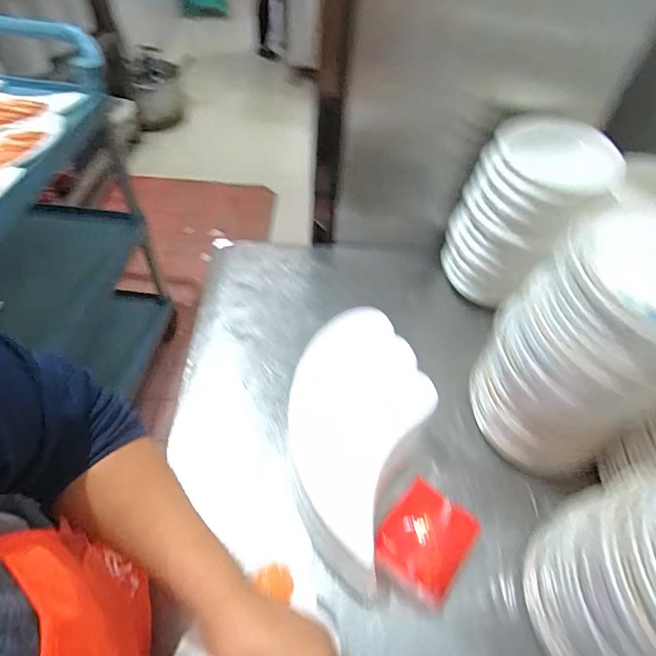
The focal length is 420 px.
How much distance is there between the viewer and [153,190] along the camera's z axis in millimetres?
2177

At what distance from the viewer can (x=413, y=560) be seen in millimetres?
454

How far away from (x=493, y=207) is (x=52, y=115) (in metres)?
0.963

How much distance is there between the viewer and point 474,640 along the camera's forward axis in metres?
0.519

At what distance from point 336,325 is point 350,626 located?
1.183ft

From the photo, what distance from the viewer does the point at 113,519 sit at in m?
0.305

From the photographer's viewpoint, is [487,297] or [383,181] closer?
[487,297]

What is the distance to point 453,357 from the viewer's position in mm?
787

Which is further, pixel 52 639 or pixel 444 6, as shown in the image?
pixel 444 6

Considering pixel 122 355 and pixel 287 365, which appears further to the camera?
pixel 122 355

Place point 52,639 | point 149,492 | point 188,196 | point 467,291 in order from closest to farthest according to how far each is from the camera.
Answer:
point 52,639, point 149,492, point 467,291, point 188,196

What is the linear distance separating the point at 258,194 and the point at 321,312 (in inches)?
68.97

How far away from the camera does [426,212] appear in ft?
2.908

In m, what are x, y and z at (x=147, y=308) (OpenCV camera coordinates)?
(-0.672, -0.072, 1.565)

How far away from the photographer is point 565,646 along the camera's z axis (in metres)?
0.419

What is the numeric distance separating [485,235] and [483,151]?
0.131 meters

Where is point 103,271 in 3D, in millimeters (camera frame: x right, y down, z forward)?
(-636, -161, 1192)

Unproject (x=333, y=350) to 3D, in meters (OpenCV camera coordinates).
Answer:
(0.008, 0.031, 0.573)

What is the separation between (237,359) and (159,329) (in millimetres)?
1045

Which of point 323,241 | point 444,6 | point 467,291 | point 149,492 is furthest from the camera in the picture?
point 444,6

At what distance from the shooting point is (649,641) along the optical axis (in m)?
0.318

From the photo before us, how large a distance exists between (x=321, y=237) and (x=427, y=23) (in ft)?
2.637

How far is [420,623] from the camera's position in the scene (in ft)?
1.768
